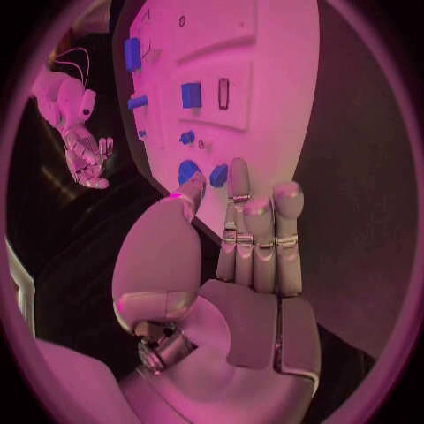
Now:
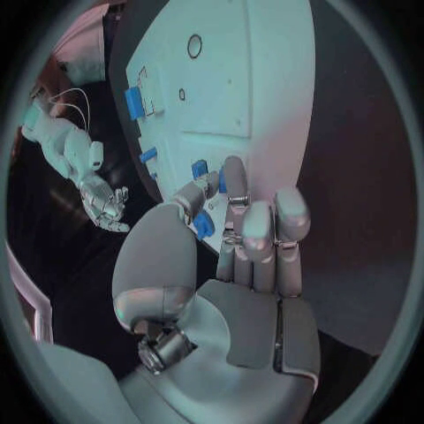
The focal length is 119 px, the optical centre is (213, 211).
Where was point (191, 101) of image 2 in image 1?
[191, 23]
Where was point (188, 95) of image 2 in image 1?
[189, 20]
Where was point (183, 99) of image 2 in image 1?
[182, 25]
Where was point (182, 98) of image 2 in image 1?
[181, 25]
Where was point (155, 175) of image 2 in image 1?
[143, 133]
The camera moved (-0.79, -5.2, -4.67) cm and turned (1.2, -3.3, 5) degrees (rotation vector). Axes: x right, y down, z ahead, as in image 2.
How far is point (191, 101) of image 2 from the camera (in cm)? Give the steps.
In image 1: (191, 23)
Lens distortion: too large to triangulate
Depth by eye ~ 11.2 cm
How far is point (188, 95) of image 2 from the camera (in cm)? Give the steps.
In image 1: (189, 20)
Lens distortion: too large to triangulate
Depth by eye ~ 11.1 cm
